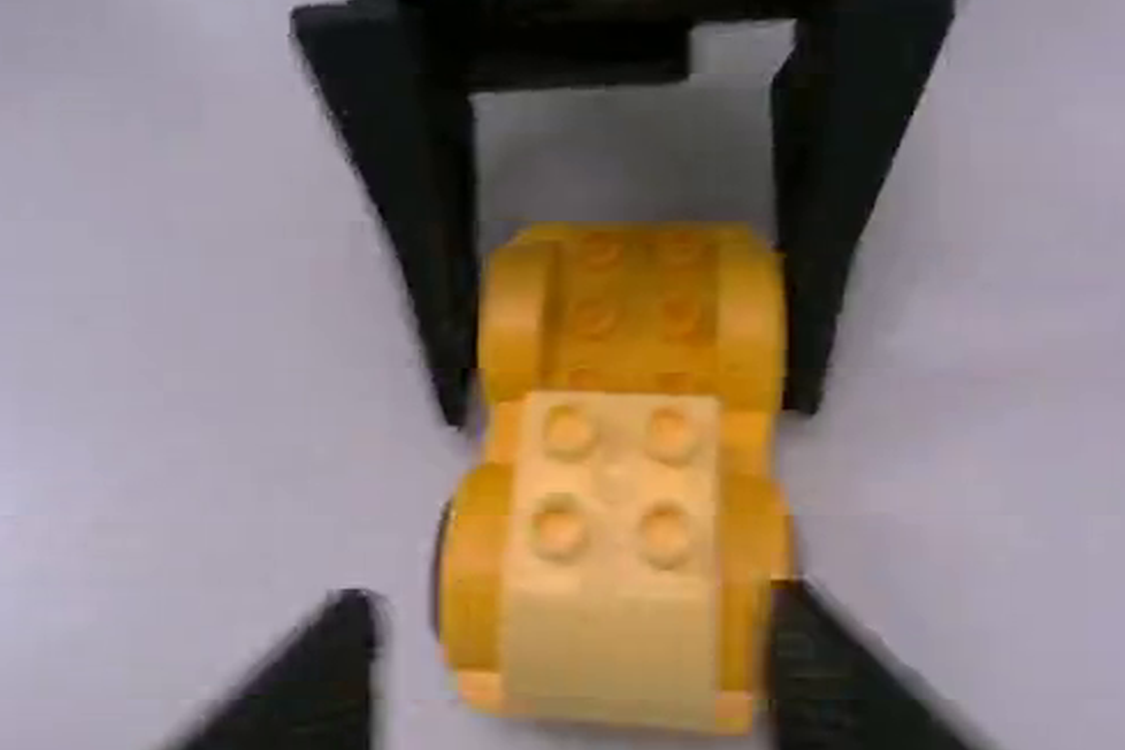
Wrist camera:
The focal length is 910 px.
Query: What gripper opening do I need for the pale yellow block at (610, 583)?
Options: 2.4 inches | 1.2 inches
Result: 1.2 inches
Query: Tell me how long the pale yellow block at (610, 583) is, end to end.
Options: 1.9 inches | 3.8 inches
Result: 1.9 inches
